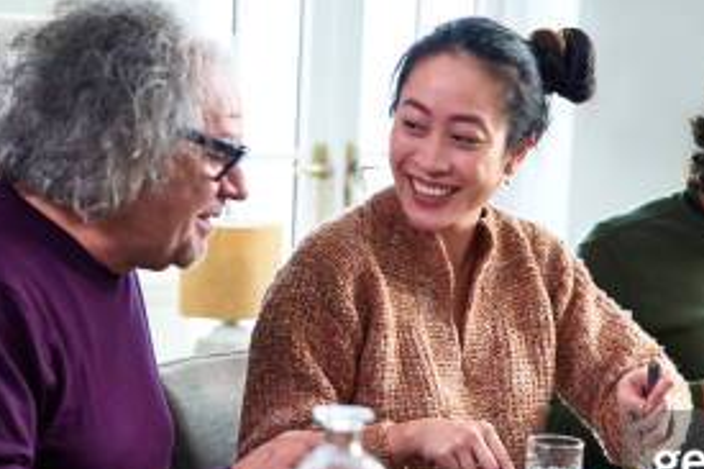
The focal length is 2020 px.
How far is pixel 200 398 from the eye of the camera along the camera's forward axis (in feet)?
8.60

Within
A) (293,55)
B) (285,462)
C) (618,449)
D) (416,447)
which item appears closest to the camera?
(285,462)

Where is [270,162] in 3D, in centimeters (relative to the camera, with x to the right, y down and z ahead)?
(-20, -17, 493)

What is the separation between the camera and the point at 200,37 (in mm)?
2217

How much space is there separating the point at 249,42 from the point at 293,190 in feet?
1.25

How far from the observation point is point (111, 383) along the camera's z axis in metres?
2.16

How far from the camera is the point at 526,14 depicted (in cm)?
535

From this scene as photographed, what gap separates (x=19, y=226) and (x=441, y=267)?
0.68 metres

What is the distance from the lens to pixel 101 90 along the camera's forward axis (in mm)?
2128

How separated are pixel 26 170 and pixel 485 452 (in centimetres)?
57

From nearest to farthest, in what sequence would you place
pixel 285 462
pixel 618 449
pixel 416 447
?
pixel 285 462, pixel 416 447, pixel 618 449

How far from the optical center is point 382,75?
5089mm

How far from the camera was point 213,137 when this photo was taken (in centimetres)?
220

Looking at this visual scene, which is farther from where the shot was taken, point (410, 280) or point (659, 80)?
point (659, 80)

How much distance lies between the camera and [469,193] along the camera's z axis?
2.58 metres

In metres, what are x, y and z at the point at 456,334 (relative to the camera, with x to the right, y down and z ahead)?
(0.14, 0.13, 2.61)

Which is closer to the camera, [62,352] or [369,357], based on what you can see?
[62,352]

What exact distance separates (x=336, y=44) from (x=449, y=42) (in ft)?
7.94

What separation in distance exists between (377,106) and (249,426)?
275 cm

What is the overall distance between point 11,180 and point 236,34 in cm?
273

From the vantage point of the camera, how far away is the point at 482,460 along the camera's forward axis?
2.18 metres

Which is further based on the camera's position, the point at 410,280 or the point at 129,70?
the point at 410,280

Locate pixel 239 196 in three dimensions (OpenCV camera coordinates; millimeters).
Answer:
(-125, -43, 2273)
